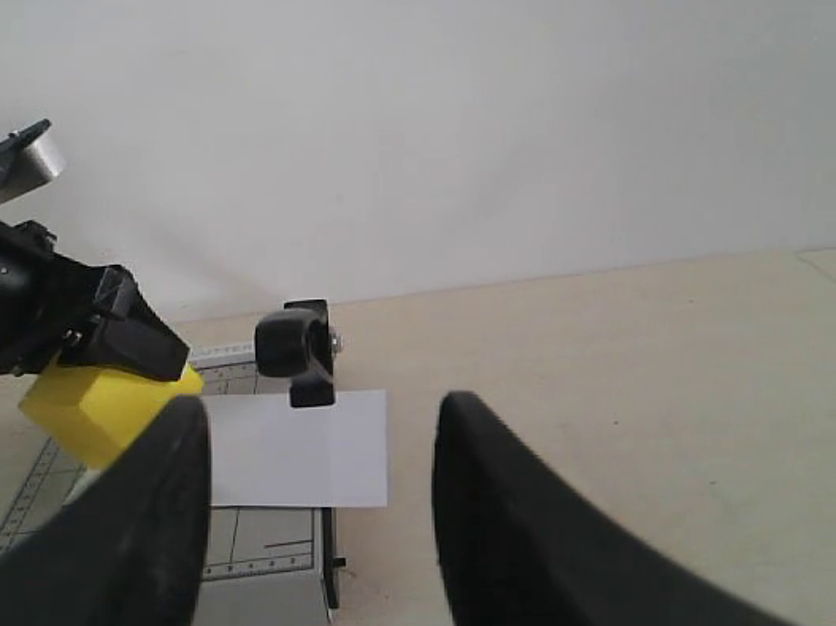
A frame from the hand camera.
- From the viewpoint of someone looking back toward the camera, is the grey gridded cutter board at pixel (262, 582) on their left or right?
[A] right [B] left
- [A]
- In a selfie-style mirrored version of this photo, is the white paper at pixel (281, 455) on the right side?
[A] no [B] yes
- [B]
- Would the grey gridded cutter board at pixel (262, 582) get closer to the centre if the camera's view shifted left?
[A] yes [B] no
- [A]
